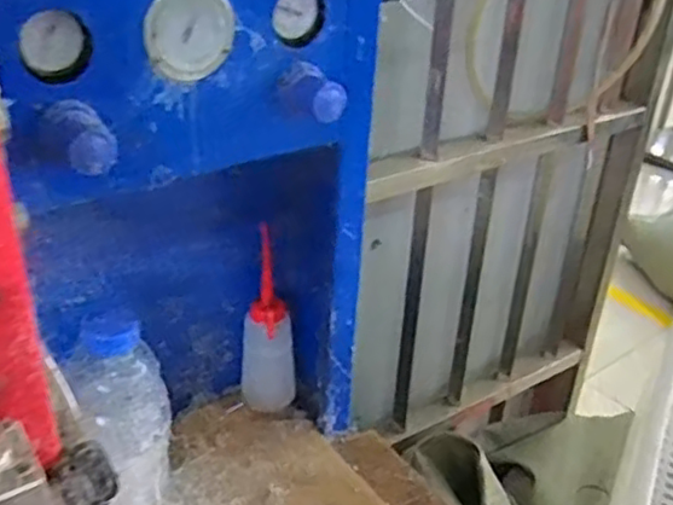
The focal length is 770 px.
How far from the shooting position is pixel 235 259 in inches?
27.54

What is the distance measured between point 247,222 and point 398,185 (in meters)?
0.22

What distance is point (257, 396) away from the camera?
732 mm

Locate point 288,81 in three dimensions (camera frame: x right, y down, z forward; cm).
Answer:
(-3.3, -11.6, 51.8)

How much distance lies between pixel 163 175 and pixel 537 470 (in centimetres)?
55.0

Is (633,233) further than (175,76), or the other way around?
(633,233)

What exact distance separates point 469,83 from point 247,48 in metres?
0.44

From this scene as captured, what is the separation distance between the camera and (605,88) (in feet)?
3.13

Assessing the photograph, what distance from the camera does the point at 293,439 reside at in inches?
27.89

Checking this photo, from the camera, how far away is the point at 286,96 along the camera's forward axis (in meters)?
0.53

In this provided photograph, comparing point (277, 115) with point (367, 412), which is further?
point (367, 412)

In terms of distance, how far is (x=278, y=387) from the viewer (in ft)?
2.43

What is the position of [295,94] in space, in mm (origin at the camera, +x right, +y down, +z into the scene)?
(-28, -109, 528)

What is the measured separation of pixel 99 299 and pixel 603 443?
598 millimetres

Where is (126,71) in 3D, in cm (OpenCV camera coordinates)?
(-12.4, -10.7, 44.9)

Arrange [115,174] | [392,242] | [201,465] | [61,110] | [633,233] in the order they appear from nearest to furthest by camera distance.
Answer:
[61,110] < [115,174] < [201,465] < [392,242] < [633,233]

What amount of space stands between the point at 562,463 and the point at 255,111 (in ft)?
1.82

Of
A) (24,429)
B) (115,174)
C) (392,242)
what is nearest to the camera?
(24,429)

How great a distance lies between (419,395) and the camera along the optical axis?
1.04 meters

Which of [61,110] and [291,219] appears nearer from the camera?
[61,110]

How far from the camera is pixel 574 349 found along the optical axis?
1.20 metres

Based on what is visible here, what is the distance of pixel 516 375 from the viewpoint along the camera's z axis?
117.7 cm

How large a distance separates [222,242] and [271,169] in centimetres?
8.1
